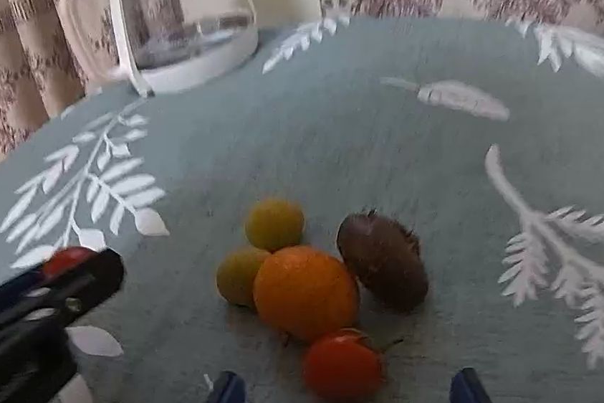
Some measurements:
So if the small red tomato seen at (x=342, y=363) were to go to where the brown fruit seen at (x=381, y=253) is, what's that move in the camera's left/right, up/down and forward/back?
(A) right by 1.4 cm, then up by 3.6 cm, then forward by 1.9 cm
(B) right by 1.4 cm, then down by 3.6 cm, then forward by 1.9 cm
Answer:
(A) right by 1.4 cm, then up by 3.6 cm, then forward by 1.9 cm
Measured from the camera's view, what's the offset of the brown fruit seen at (x=381, y=253) from the orange seen at (x=306, y=292) in left/right, up/down and forward/back?
(A) left by 2.7 cm, then up by 1.4 cm, then forward by 0.7 cm
(B) right by 2.7 cm, then up by 1.4 cm, then forward by 0.7 cm
Answer:
(B) right by 2.7 cm, then up by 1.4 cm, then forward by 0.7 cm
Is the orange seen at (x=306, y=292) less than 10 cm wide?
(A) Yes
(B) No
Answer:
(A) Yes
